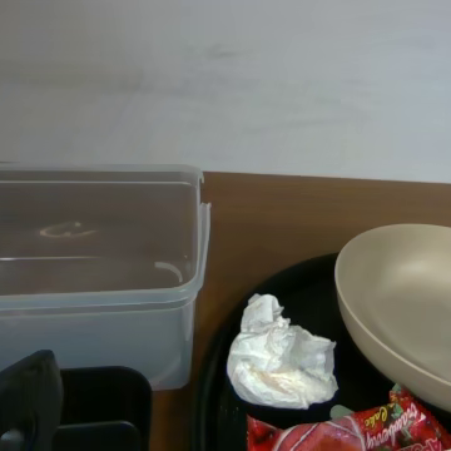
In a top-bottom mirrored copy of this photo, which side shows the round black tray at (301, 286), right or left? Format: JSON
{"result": "right"}
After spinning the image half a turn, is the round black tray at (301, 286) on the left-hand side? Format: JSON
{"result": "yes"}
